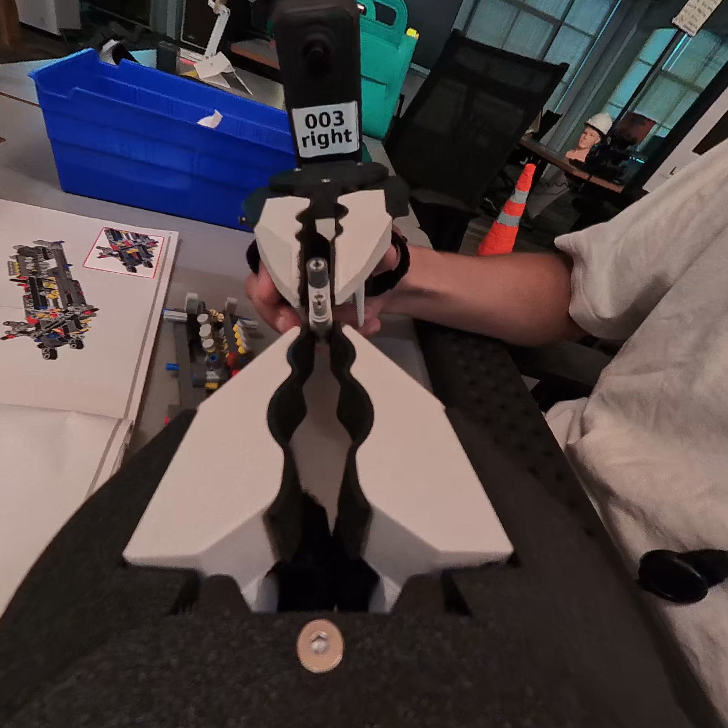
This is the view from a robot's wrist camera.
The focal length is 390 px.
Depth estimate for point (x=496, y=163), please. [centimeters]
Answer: 116.9 cm
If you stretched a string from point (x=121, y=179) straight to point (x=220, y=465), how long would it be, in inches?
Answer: 17.6 in
